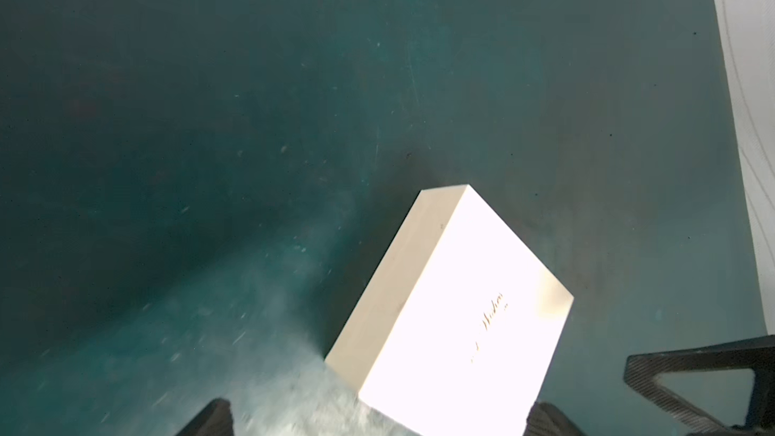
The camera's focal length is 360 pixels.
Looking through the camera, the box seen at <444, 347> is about 15 centimeters away.
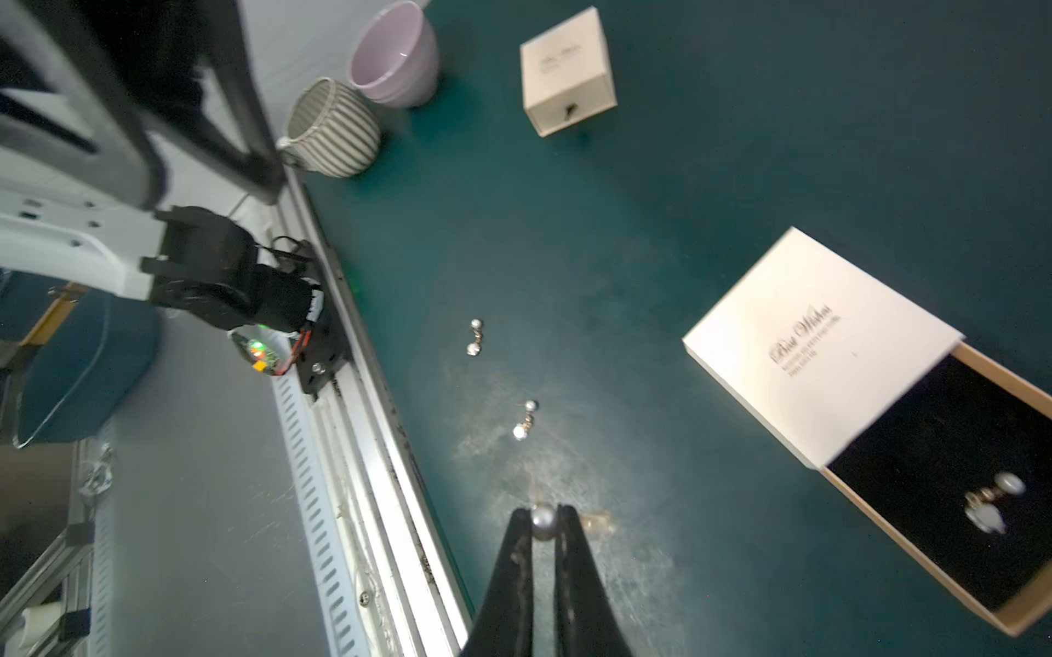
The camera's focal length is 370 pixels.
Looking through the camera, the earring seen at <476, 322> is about 34 centimeters away.
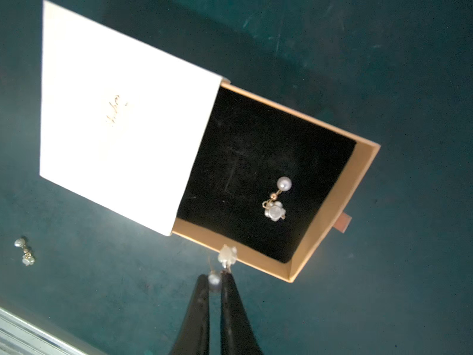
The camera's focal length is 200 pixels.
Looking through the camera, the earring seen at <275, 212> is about 12 centimeters away.
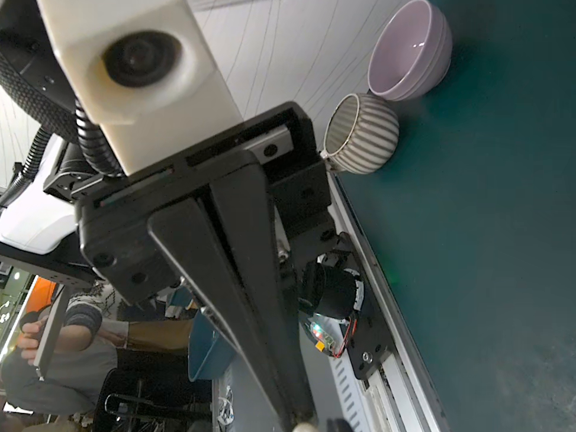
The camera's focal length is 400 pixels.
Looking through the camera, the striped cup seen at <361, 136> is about 52 centimeters away.
